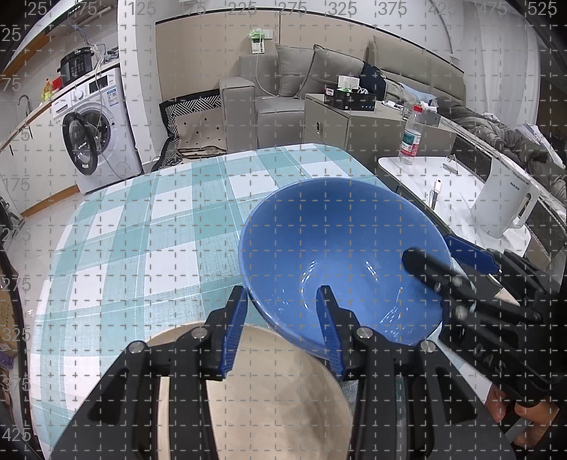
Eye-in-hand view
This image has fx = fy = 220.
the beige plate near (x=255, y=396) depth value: 14.9 cm
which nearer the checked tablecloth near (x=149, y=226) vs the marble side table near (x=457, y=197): The checked tablecloth
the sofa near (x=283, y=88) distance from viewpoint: 139.7 cm
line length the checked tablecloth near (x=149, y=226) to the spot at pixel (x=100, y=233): 11.5 cm
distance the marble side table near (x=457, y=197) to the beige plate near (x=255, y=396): 77.5 cm
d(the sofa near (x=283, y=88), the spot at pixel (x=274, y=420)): 180.1 cm
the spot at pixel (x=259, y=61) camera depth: 129.7 cm
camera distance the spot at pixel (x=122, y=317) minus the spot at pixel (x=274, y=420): 6.3 cm
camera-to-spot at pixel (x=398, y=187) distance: 59.6 cm
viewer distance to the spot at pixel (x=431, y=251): 15.4 cm
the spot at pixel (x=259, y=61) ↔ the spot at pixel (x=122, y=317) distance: 183.7 cm
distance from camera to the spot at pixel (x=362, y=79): 118.7 cm
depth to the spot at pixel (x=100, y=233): 29.1 cm
